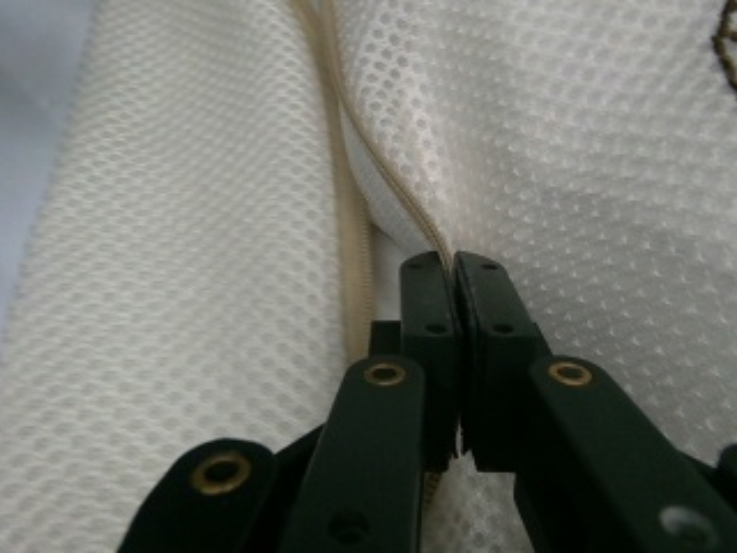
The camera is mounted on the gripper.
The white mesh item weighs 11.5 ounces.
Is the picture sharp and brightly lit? No, it is a little soft and grainy, with fairly dim lighting.
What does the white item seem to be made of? Mesh fabric
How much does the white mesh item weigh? The white mesh item weighs 11.5 ounces.
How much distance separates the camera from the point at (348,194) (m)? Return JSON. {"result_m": 0.135}
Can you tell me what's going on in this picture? A dark robotic gripper is pinching one edge of an open beige zipper on a white mesh fabric item.
